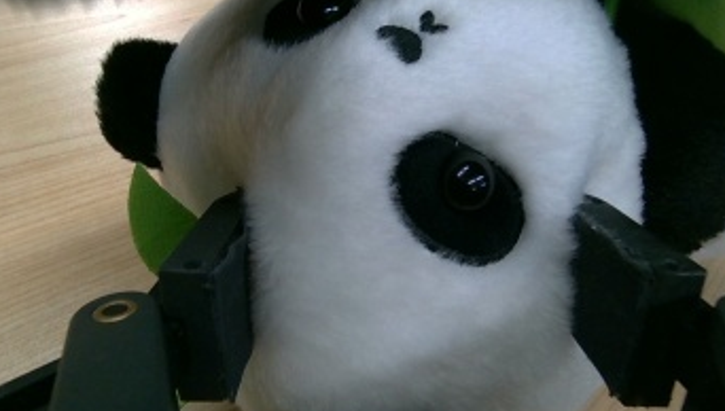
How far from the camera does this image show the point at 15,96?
7.23 inches

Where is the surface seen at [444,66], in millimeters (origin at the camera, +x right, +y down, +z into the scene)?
(13, -22, 73)

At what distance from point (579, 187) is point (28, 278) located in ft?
0.518

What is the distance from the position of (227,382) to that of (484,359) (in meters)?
0.041

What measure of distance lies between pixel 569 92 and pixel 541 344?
42mm

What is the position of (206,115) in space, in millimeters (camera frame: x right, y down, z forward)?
(-31, -18, 92)

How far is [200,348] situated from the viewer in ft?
0.218

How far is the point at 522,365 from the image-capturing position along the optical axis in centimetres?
7.7

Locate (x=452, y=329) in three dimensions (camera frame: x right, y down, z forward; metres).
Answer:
(0.014, 0.020, 0.073)

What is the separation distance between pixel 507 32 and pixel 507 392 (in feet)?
0.197

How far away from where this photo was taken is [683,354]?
64 millimetres

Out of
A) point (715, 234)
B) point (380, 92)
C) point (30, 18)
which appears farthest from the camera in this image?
point (30, 18)

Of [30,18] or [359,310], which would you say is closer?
[359,310]

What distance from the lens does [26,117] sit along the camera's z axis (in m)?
0.179

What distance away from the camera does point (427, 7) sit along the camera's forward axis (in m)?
0.076

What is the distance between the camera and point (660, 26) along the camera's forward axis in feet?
0.281

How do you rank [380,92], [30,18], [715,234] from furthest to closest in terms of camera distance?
[30,18] > [715,234] > [380,92]

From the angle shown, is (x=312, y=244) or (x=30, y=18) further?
(x=30, y=18)

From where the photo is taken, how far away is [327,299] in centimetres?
7.3

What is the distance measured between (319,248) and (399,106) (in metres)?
0.025

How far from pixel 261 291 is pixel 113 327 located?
2.3cm

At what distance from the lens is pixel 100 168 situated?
0.564 feet
